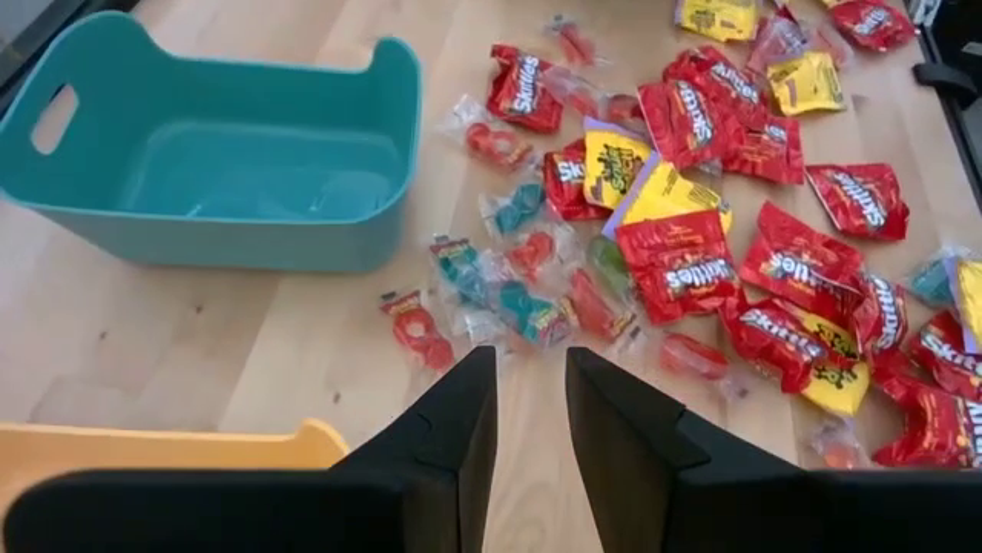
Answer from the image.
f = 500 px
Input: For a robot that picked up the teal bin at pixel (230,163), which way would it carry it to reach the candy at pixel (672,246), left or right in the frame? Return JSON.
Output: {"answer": "right"}
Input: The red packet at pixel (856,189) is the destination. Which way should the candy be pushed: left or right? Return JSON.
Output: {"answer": "right"}
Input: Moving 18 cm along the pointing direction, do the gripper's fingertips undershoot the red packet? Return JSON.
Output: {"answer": true}
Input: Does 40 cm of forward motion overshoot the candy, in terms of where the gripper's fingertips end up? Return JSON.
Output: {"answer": true}
